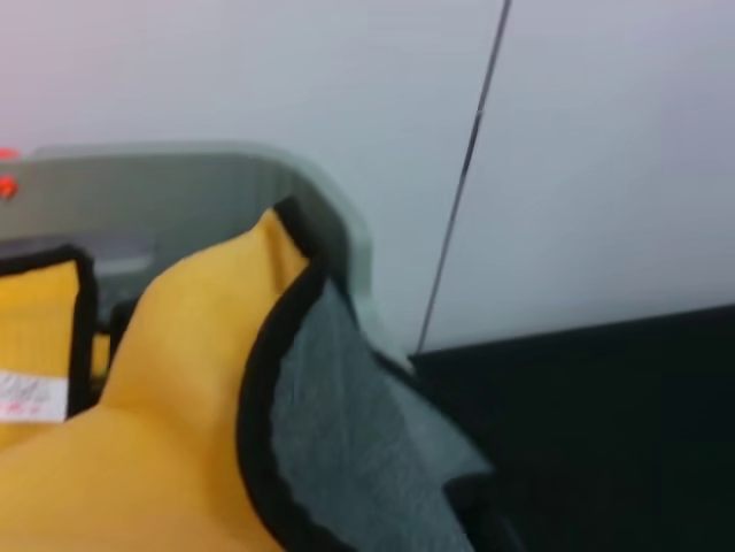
I'd like to know which is nearer the camera: pixel (91, 275) or pixel (541, 321).
pixel (91, 275)
the depth at pixel (686, 427), in cm? No need to be exact.
50
Checking: how far is pixel (140, 37) from my camera right now, in cm? No need to be exact.
32
Going by depth from the camera, is pixel (494, 289) the nearer one relative to pixel (604, 132)?
nope
Find the depth of pixel (674, 158). In cm, please. No need to be exact.
48
What is the true 3D distance from pixel (140, 37) to pixel (674, 158), in cm? No need to be exact.
35
